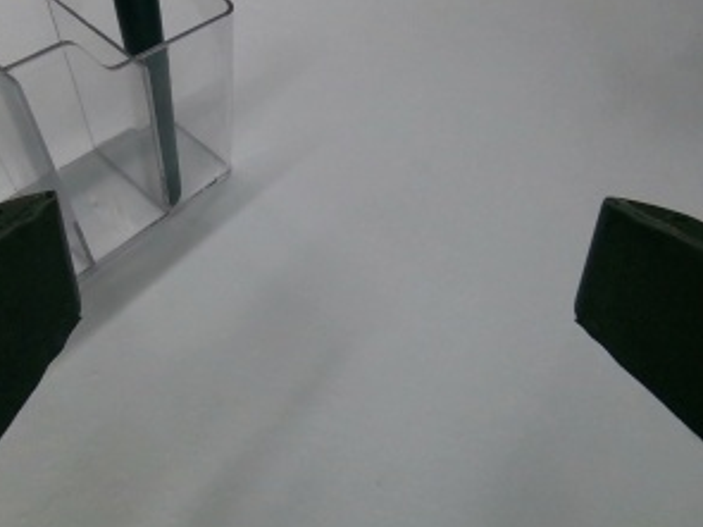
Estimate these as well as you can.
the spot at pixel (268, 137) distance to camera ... 272 mm
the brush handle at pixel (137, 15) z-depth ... 188 mm
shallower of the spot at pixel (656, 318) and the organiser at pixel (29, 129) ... The spot at pixel (656, 318)
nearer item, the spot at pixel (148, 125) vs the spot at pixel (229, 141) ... The spot at pixel (148, 125)
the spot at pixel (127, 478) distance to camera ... 170 mm
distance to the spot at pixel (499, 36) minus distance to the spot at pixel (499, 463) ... 162 mm
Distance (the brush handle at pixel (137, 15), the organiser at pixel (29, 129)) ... 72 mm
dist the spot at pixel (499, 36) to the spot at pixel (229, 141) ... 220 mm
